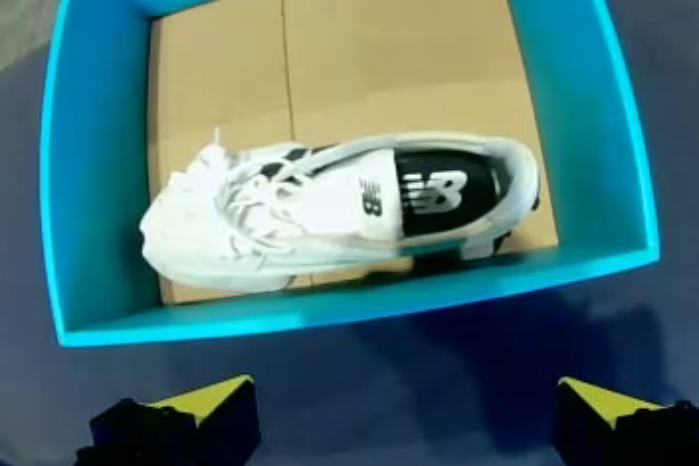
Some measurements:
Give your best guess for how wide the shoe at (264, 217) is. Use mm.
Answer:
around 73 mm
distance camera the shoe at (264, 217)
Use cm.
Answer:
around 24.6 cm
